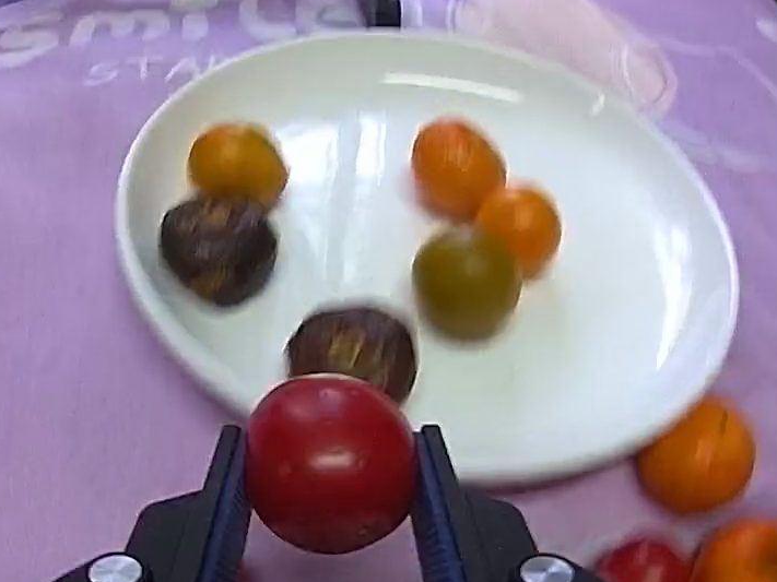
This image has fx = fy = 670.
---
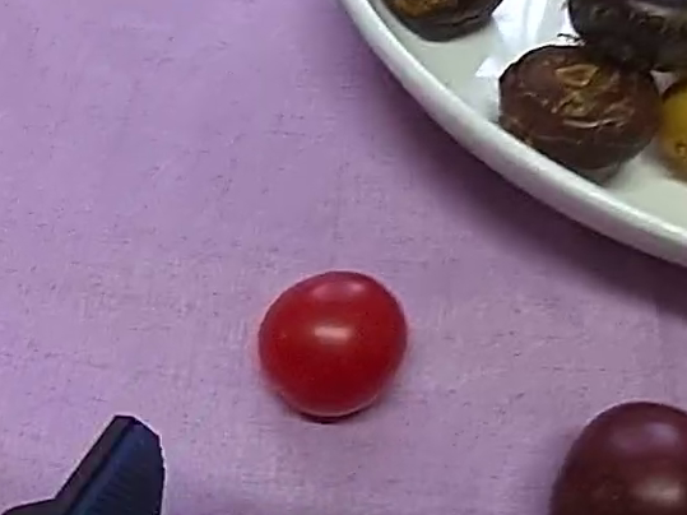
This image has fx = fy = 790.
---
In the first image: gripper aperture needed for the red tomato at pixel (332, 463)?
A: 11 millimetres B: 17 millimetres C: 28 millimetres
C: 28 millimetres
